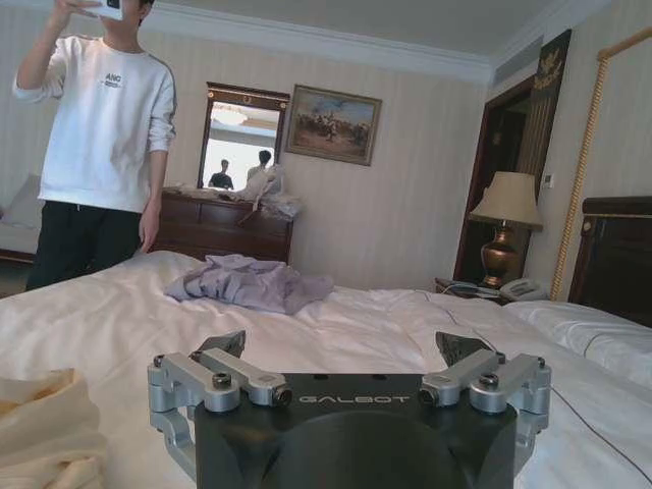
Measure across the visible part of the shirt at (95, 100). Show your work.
Physical size ~ 60.0 cm
Edge pixels: (80, 204), (104, 43)
Size in pixels = sqrt((104 - 80)**2 + (204 - 43)**2) = 163 px
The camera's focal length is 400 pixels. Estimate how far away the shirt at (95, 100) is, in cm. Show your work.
Depth = focal length * physical size / size in pixels = 400 * 60.0 / 163 = 147.2 cm
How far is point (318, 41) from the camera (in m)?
3.552
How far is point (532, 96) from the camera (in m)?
2.745
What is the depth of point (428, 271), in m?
3.782
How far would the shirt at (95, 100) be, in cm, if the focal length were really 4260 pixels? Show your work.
Depth = focal length * physical size / size in pixels = 4260 * 60.0 / 163 = 1568.1 cm
